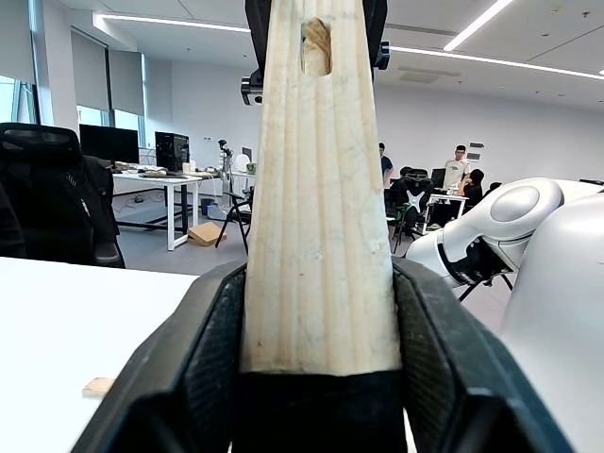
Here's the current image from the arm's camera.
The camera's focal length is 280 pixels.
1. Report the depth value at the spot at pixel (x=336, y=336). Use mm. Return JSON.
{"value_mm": 68}
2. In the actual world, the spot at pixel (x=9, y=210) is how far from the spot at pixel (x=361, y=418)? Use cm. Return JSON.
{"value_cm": 124}
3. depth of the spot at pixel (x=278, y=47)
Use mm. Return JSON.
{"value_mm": 93}
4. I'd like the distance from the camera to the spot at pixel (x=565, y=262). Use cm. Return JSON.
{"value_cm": 21}
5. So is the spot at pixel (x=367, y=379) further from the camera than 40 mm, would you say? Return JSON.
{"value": true}
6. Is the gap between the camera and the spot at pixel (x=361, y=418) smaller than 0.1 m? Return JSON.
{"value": true}
